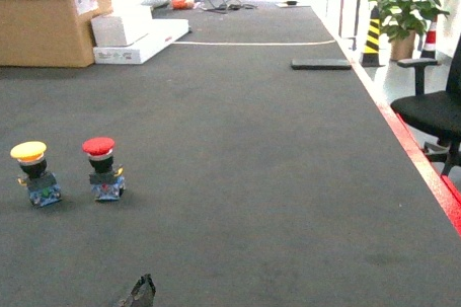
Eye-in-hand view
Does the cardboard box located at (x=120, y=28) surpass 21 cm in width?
no
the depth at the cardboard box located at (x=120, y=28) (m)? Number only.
1.123
